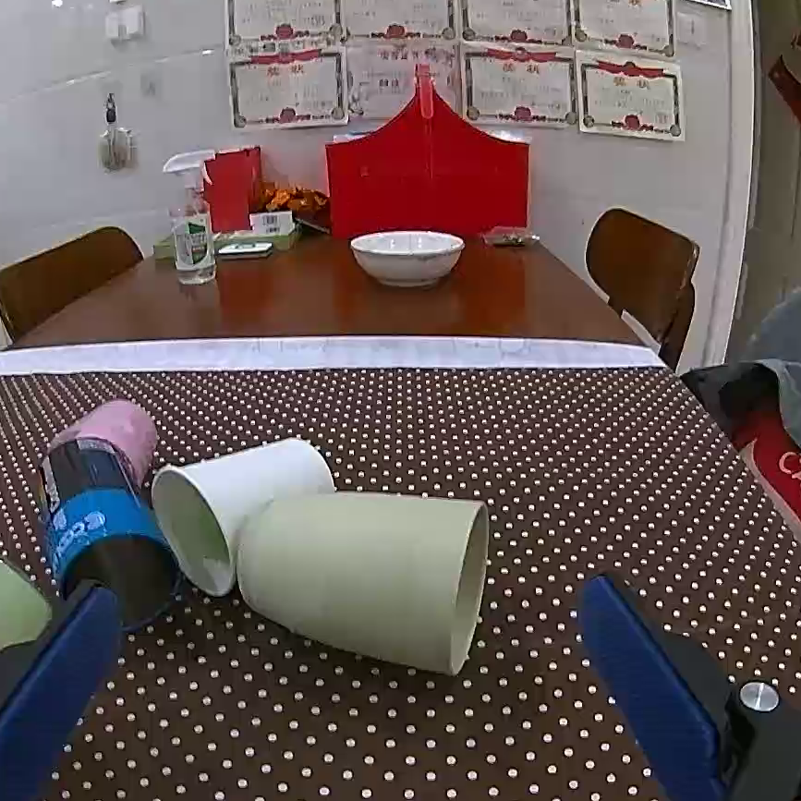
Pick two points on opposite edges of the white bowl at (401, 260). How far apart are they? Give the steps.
Real size: about 14.7 cm
Edges: (356, 259), (457, 259)
Size in pixels = 457 - 356 = 101 px
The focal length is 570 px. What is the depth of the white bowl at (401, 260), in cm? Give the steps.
Depth = focal length * real size / size in pixels = 570 * 14.7 / 101 = 83.0 cm
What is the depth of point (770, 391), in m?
0.55
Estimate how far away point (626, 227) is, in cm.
100.8
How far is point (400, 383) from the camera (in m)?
0.53
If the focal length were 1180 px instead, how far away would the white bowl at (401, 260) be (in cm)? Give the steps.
Depth = focal length * real size / size in pixels = 1180 * 14.7 / 101 = 171.7 cm
